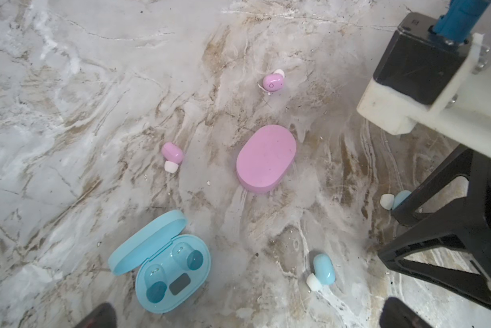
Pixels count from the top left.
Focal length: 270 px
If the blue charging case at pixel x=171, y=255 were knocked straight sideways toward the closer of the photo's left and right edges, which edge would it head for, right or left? Left
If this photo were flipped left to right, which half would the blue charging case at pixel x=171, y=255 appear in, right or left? Right
